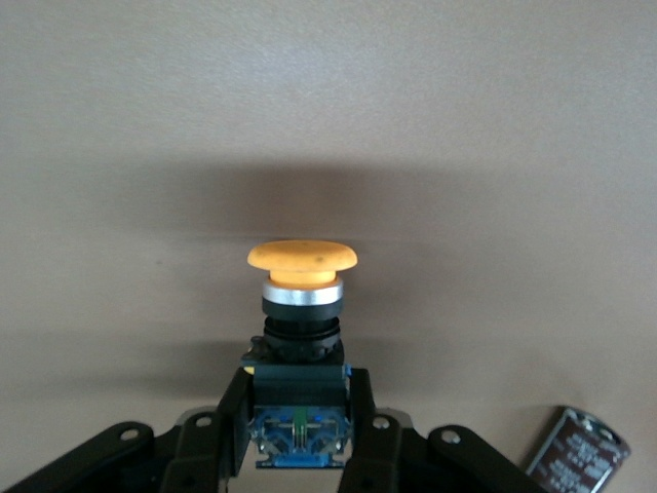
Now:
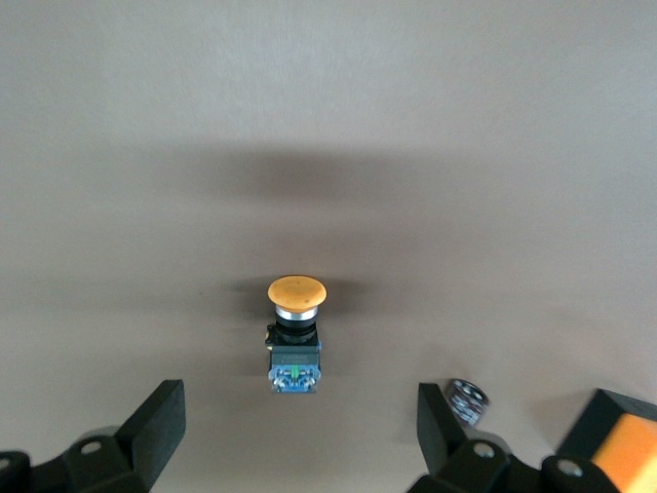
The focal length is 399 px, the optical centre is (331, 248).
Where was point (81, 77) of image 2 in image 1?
out of view
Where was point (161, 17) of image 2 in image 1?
out of view
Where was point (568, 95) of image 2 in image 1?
out of view
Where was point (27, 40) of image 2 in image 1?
out of view
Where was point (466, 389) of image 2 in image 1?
[587, 424]
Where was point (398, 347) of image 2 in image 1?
[474, 356]
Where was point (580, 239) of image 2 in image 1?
out of view
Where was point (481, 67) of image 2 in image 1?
out of view
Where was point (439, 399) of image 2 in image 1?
on the gripper
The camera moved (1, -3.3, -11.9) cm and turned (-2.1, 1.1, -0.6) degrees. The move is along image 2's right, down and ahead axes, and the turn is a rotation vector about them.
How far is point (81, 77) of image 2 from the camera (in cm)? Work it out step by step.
Same point in image 1: out of view, so can't triangulate
Estimated depth ≈ 23.2 cm
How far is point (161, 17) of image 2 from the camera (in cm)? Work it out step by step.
Same point in image 1: out of view, so can't triangulate
Estimated depth ≈ 22.5 cm
